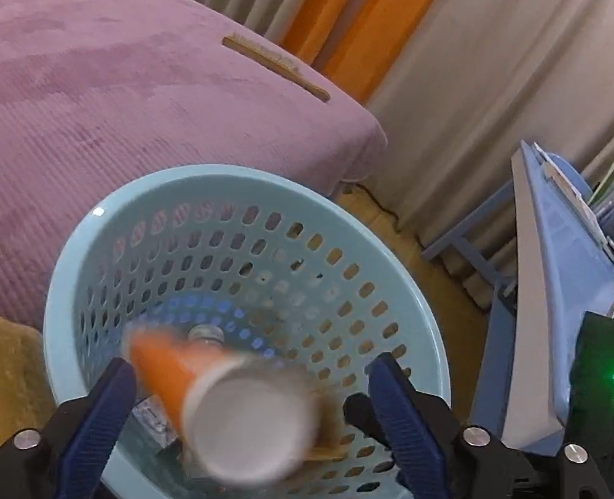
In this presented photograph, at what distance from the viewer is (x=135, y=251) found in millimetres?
246

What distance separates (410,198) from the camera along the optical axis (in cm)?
177.2

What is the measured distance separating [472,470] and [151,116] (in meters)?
0.64

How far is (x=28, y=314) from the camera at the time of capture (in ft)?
0.93

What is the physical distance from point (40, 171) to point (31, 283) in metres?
0.17

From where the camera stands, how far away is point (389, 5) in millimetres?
1380

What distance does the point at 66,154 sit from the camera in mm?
423

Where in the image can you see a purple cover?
[39,61]

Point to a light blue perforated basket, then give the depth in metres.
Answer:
(82, 288), 0.170 metres

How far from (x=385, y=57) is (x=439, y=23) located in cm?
30.8

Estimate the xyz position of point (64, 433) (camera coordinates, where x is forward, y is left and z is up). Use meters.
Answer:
(0.066, 0.054, -0.042)

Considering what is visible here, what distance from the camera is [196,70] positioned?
29.61 inches

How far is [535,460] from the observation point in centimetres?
6.9

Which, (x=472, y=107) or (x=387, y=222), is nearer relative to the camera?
(x=472, y=107)

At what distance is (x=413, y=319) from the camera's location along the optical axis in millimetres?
296

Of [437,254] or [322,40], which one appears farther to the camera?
[437,254]

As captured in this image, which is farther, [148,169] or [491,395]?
[491,395]

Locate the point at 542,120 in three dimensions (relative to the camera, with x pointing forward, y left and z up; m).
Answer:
(1.296, -1.002, 0.536)

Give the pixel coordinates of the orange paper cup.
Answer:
(248, 429)

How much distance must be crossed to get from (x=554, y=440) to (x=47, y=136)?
0.72 m
